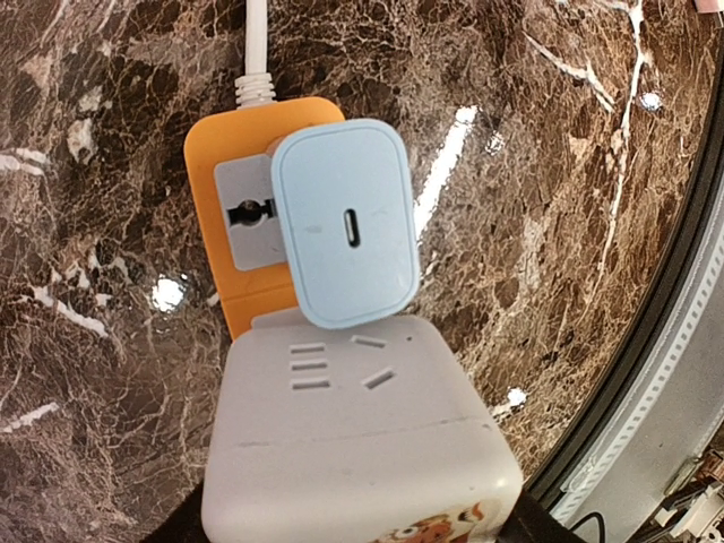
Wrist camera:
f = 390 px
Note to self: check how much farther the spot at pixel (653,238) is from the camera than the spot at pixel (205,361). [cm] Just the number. 5.3
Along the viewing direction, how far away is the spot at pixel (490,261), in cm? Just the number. 17.5
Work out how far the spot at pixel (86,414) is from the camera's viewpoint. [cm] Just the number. 14.8
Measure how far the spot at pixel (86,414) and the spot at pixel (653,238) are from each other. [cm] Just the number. 34.9
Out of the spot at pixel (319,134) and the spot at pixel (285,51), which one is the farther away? spot at pixel (285,51)
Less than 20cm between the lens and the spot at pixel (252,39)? yes
